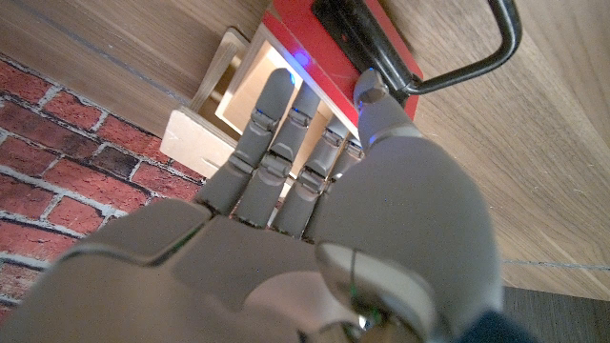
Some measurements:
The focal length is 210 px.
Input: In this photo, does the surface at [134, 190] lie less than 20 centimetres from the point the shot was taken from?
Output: No.
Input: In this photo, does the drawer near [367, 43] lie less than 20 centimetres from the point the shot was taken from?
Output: Yes.
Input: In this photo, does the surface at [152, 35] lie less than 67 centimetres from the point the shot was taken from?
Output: Yes.
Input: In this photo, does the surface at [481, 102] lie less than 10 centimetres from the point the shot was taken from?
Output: No.
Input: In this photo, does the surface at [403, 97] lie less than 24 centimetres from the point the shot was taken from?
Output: Yes.
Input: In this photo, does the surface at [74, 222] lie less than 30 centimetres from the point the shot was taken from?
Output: No.
